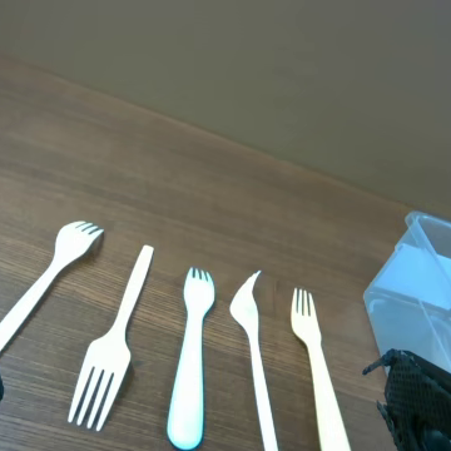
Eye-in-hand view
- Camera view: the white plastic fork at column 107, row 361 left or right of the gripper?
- Left
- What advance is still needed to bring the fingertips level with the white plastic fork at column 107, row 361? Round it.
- 0.13 metres
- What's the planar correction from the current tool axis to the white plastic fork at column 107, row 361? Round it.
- 0.06 metres to the left, 0.12 metres down
